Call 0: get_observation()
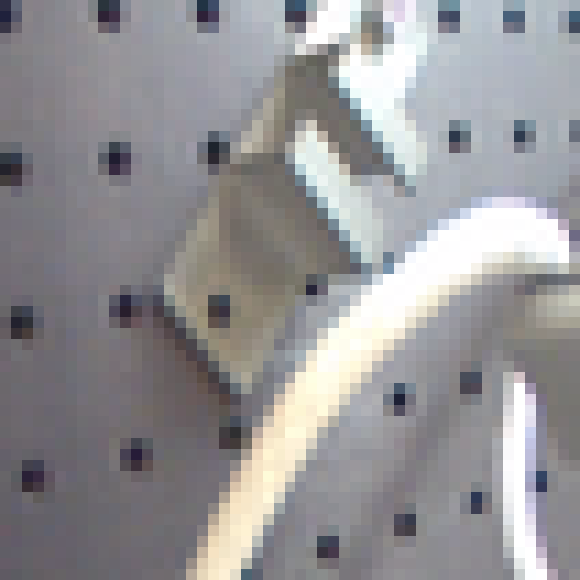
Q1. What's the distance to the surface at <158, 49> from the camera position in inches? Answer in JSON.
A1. {"estimate_in": 9.8}

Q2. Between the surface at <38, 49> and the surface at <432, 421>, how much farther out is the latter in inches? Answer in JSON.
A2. {"estimate_in": 2.3}

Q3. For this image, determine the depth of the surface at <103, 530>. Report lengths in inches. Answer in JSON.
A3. {"estimate_in": 9.5}

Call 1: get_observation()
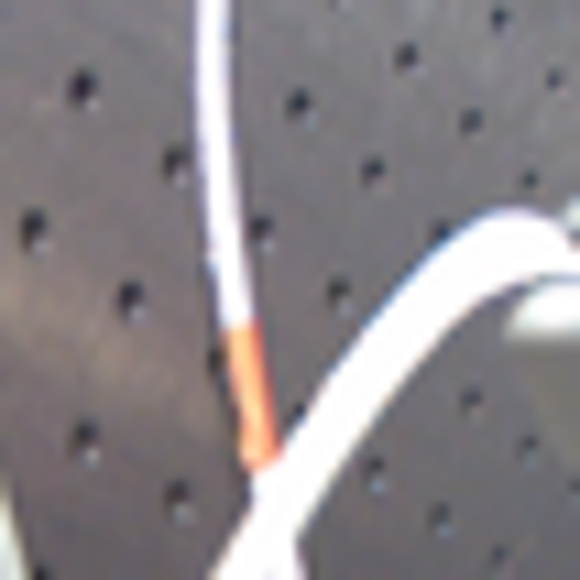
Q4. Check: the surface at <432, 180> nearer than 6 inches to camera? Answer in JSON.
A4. {"estimate": false}

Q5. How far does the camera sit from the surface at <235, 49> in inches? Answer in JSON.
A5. {"estimate_in": 10.0}

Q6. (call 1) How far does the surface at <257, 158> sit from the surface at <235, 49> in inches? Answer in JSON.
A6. {"estimate_in": 0.7}

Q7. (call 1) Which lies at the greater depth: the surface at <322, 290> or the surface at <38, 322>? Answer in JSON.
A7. {"estimate": "surface at <322, 290>"}

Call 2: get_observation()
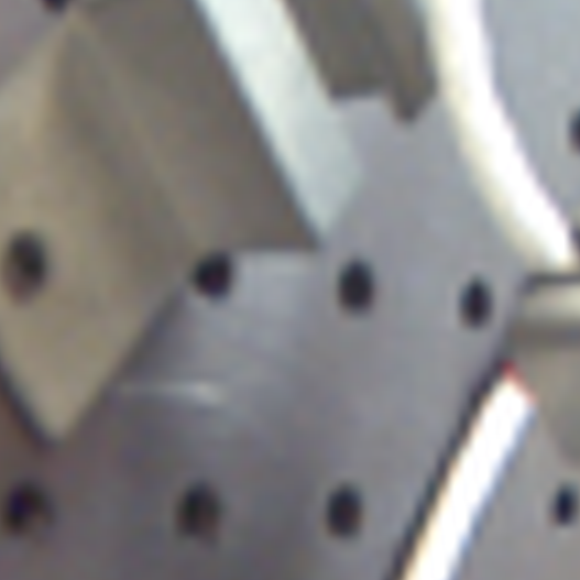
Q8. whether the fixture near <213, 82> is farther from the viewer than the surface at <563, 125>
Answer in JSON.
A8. {"estimate": false}

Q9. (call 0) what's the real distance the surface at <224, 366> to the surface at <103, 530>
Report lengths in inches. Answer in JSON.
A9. {"estimate_in": 1.5}

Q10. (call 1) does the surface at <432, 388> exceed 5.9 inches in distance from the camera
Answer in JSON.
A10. {"estimate": true}

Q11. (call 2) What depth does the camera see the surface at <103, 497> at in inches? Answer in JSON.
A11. {"estimate_in": 5.5}

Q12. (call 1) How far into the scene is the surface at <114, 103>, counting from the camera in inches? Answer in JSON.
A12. {"estimate_in": 9.3}

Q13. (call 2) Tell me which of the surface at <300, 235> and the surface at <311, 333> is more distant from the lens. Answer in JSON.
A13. {"estimate": "surface at <311, 333>"}

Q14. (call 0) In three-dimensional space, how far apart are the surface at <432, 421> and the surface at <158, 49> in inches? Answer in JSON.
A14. {"estimate_in": 4.0}

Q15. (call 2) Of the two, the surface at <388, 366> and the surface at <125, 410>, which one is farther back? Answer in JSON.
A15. {"estimate": "surface at <388, 366>"}

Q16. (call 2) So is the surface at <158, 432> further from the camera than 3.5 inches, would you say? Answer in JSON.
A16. {"estimate": true}

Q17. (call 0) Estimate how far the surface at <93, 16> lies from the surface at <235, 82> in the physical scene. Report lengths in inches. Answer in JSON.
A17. {"estimate_in": 1.4}

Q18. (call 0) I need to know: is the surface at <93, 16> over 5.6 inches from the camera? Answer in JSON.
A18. {"estimate": true}

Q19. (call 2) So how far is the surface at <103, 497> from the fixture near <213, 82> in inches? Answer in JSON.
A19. {"estimate_in": 1.7}

